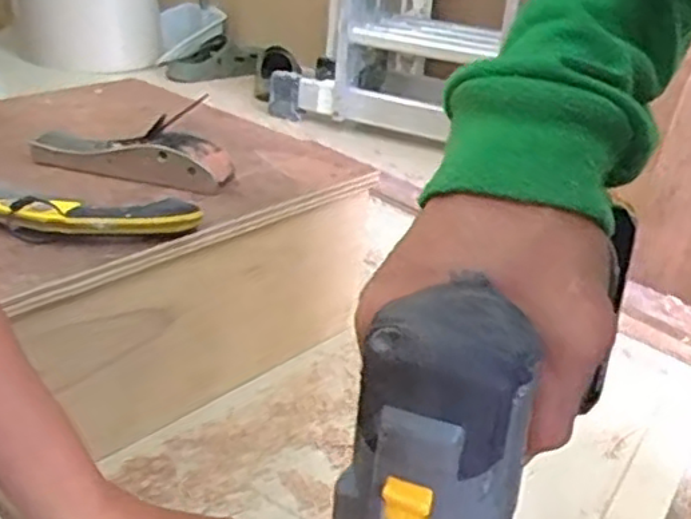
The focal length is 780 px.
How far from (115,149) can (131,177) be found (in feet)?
0.14

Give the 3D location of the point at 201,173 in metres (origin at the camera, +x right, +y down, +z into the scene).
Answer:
(-0.141, -0.084, 0.760)

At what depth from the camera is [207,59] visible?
199.2 centimetres

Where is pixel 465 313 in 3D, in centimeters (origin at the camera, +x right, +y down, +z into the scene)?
(3.5, 1.6, 22.4)

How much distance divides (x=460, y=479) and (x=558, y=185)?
4.11 inches

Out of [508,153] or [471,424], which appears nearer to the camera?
[471,424]

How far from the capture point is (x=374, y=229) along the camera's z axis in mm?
1190

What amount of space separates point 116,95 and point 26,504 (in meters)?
0.79

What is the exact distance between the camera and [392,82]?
183.5 cm

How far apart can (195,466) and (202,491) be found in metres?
0.03

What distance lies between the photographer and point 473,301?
0.760 ft

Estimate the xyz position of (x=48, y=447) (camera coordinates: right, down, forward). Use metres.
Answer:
(-0.130, 0.082, 0.341)

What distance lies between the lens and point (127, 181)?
30.27 inches

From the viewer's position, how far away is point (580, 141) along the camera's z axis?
0.876 feet

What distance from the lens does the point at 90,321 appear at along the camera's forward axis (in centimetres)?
64.6

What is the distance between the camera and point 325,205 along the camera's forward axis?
32.09 inches

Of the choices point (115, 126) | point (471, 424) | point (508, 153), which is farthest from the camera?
point (115, 126)

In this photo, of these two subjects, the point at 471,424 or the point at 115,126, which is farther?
the point at 115,126

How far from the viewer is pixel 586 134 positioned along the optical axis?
10.63 inches

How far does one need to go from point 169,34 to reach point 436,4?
0.97 metres

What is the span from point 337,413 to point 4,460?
48.0 cm

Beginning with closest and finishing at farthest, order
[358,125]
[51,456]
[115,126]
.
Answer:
1. [51,456]
2. [115,126]
3. [358,125]

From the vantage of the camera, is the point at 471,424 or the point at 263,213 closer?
the point at 471,424
